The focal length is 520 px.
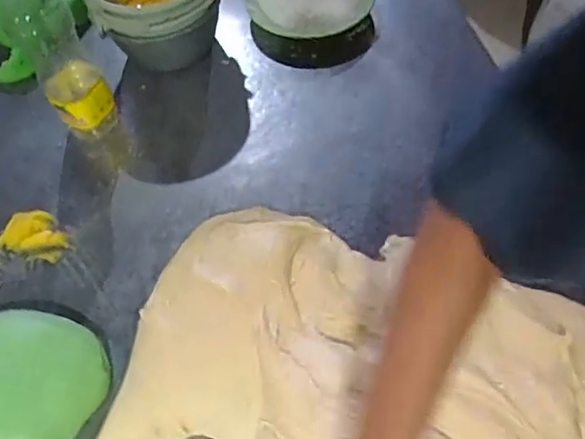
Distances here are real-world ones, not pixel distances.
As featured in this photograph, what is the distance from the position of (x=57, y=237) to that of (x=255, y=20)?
45.3 cm

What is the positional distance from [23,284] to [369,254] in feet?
1.458

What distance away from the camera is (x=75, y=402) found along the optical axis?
0.562m

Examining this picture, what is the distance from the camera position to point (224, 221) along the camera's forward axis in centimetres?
65.1

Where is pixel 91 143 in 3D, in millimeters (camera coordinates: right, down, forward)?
(-304, -116, 778)

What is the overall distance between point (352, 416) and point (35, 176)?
21.93 inches

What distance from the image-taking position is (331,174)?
0.718 m

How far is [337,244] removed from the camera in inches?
25.02

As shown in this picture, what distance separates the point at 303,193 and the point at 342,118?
0.496 feet

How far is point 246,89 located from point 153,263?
32.8 centimetres

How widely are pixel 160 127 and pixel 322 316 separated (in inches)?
16.85

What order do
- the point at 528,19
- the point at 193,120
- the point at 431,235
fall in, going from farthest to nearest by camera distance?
the point at 528,19, the point at 193,120, the point at 431,235

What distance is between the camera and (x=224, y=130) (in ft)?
2.773

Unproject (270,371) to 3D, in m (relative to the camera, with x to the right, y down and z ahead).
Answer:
(-0.022, 0.150, 0.526)

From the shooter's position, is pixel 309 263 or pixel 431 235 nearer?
pixel 431 235

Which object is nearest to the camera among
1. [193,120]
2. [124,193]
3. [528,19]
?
[124,193]

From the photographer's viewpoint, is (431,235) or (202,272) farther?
(202,272)

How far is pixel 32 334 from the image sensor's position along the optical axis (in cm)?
56.7

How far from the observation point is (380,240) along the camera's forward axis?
0.674 meters

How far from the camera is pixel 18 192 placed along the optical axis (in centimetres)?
73.7

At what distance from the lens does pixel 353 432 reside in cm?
46.1

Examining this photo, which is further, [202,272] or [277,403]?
[202,272]

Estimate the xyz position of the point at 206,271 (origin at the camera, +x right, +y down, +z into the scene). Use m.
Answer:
(-0.099, 0.060, 0.601)
